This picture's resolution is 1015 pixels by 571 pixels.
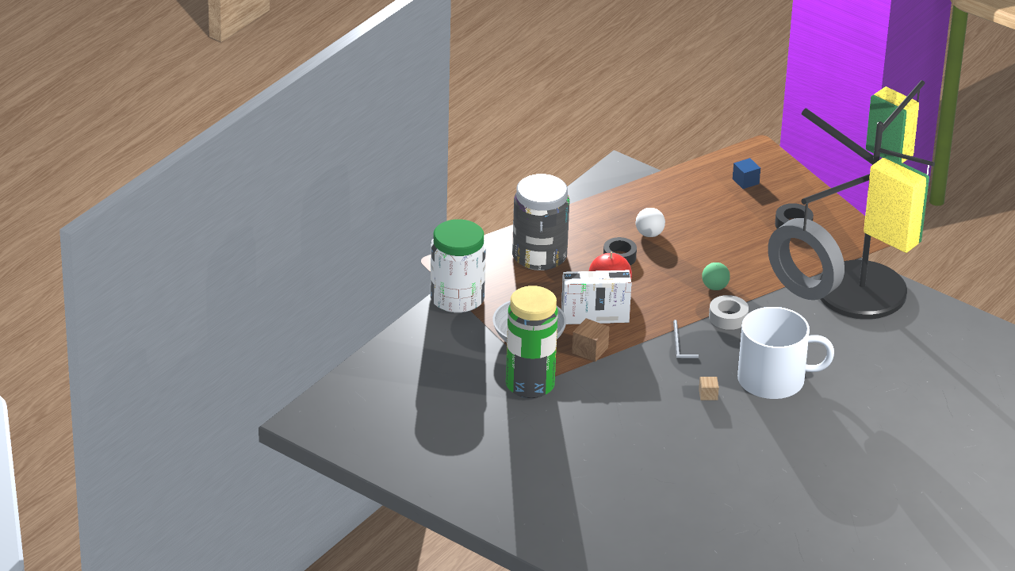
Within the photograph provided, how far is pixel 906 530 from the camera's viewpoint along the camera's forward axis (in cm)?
450.4

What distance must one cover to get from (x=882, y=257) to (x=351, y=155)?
1431 mm

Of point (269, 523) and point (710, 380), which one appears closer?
point (710, 380)

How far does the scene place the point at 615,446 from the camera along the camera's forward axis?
15.178 feet

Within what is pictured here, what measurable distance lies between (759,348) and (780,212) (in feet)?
1.350

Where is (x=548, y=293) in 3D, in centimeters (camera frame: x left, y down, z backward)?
(-5.5, 1.0, -464.5)

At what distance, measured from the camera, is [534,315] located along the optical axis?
4612mm

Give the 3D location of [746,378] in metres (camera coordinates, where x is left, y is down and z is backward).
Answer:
(-0.327, 0.127, -4.718)

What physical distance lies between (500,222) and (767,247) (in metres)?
1.618

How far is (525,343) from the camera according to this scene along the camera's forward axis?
15.221 ft

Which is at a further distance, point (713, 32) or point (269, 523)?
point (713, 32)

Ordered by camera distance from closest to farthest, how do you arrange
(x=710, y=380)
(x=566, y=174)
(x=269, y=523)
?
(x=710, y=380), (x=269, y=523), (x=566, y=174)

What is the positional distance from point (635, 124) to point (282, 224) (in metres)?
1.617

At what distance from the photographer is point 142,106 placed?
6.605m

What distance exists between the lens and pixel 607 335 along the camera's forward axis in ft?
15.670

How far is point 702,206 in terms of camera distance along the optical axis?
199.59 inches

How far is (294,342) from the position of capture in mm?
5262
